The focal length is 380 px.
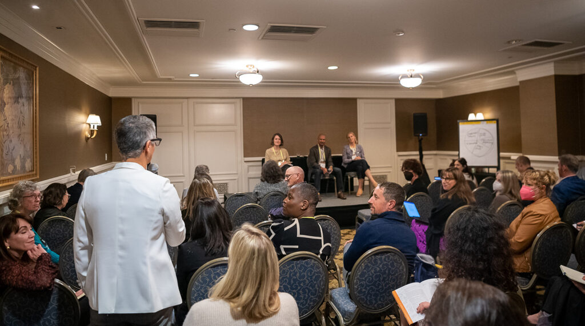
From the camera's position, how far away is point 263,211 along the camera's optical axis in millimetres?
4254

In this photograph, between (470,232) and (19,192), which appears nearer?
(470,232)

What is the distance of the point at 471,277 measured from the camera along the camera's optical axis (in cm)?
171

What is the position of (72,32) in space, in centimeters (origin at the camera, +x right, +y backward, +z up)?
(-275, -479, 163)

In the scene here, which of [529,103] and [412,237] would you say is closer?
[412,237]

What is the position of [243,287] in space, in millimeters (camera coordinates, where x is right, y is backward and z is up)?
(-179, -1398, -456)

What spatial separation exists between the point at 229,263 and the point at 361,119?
31.7 feet

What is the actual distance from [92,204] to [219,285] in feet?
2.31

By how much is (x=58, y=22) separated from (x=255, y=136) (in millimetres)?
5979

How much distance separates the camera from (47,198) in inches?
150

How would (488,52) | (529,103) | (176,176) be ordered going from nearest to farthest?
(488,52) → (529,103) → (176,176)

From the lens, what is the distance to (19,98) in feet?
14.4

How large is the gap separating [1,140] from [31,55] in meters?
1.38

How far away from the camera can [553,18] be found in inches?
191

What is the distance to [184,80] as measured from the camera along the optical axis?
8594mm

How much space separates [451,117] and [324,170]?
483 cm

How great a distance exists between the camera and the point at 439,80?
966cm

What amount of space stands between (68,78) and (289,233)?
5390 mm

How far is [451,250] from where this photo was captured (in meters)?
1.76

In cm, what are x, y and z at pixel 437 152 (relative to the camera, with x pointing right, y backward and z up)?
(430, -1135, 30)

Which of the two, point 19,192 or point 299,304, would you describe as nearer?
point 299,304

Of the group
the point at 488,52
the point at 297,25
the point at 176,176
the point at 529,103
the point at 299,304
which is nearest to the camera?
the point at 299,304

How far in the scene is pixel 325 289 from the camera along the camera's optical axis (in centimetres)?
237
